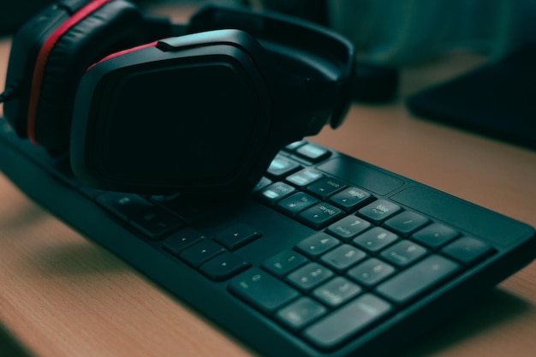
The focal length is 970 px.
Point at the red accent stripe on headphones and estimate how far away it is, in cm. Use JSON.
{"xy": [124, 52], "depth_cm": 53.6}
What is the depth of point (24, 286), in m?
0.535
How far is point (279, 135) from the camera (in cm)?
57.6
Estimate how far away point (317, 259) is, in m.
0.508
